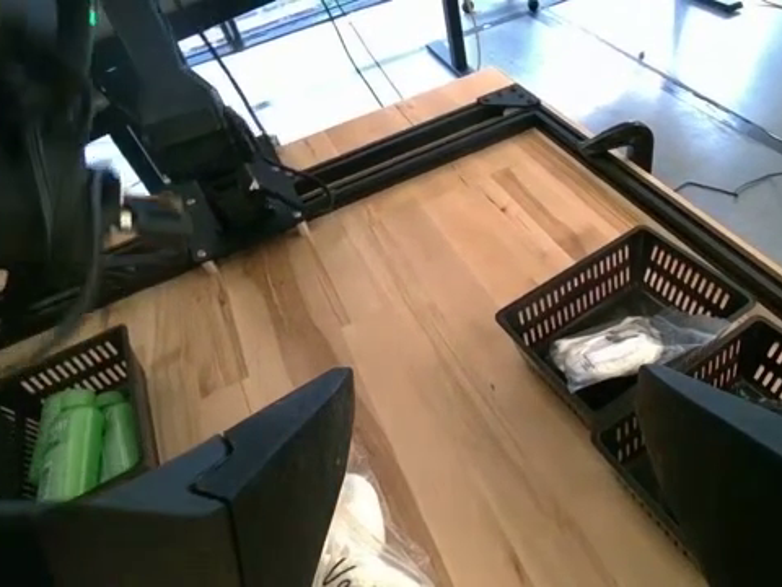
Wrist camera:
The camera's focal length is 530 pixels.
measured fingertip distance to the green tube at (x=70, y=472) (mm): 398
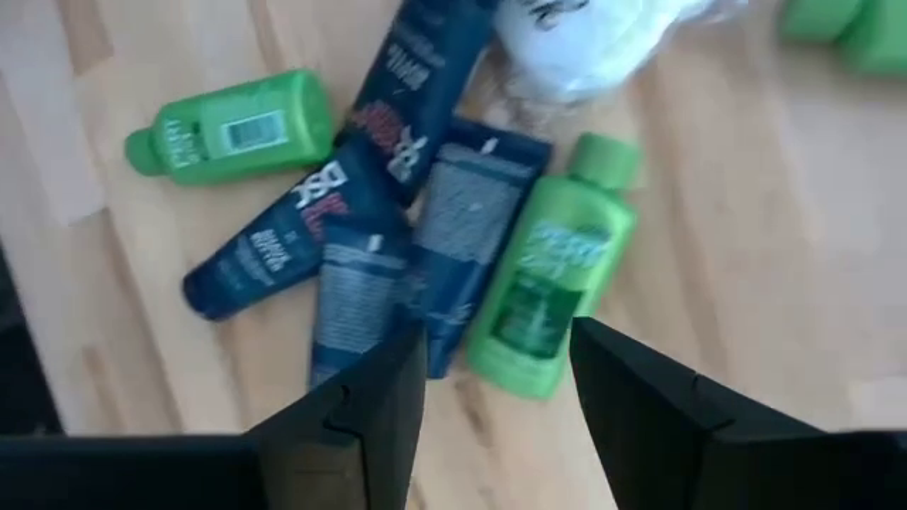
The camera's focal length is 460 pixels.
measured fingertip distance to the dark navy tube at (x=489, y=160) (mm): 83
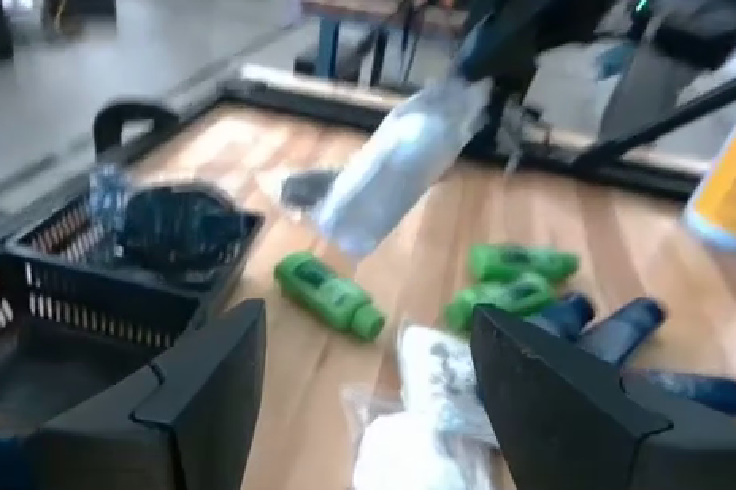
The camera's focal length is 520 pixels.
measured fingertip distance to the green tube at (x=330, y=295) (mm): 296
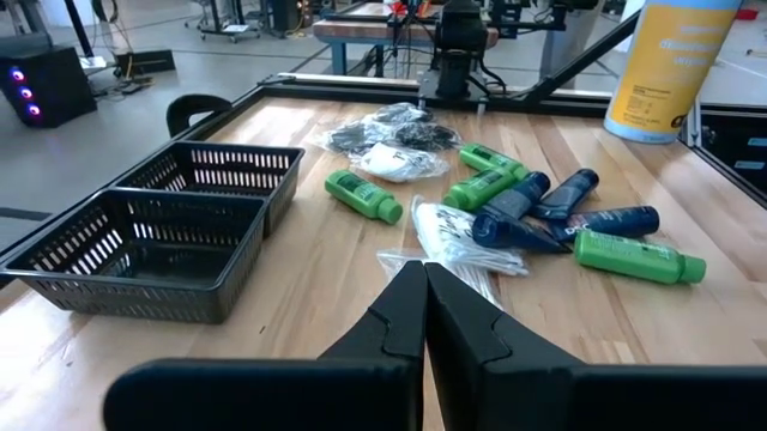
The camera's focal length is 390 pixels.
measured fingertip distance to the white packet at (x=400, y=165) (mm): 386
